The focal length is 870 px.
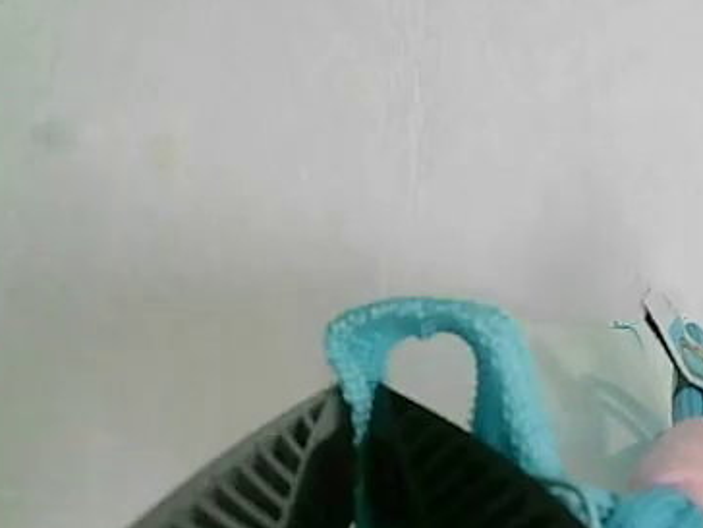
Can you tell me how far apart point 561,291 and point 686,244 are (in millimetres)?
44

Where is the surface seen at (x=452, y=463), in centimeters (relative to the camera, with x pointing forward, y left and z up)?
(10.1, -1.2, -2.3)

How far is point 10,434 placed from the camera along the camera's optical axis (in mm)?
346

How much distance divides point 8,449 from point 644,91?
0.27m

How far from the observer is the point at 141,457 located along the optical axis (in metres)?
0.33

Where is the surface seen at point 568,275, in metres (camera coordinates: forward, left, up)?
(0.293, -0.074, -0.004)

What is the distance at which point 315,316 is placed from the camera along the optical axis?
1.049 feet

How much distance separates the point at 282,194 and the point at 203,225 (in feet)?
0.11

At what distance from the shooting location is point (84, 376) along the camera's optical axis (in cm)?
34.2

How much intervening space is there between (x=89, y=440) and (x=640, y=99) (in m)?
0.24

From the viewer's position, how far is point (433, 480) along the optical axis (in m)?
0.10

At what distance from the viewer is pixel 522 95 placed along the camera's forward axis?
12.14 inches

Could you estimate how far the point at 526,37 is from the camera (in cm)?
31.2

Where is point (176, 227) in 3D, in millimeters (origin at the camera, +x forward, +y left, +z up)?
(339, 67, 14)

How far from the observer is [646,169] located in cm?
29.2

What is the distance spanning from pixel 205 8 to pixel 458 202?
0.431 feet

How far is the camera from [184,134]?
13.53 inches

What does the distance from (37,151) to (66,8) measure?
61 millimetres
